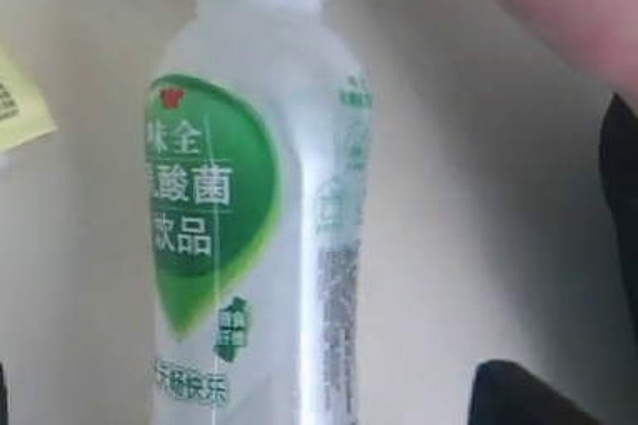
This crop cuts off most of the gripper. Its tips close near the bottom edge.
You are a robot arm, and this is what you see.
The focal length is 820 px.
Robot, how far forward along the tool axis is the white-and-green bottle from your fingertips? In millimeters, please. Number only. 84
